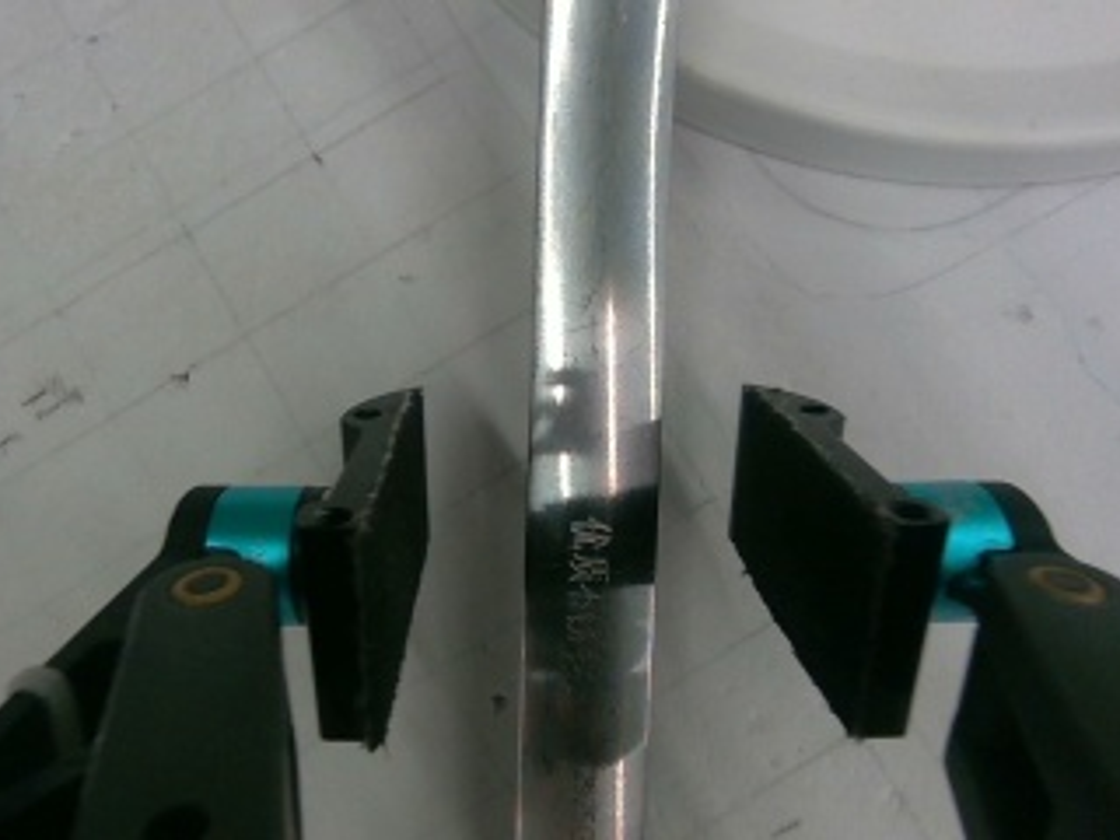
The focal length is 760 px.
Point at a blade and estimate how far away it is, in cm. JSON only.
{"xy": [610, 68], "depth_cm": 8.8}
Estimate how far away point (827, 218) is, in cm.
11.6
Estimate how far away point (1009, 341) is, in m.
0.11
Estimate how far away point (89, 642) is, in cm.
6.7
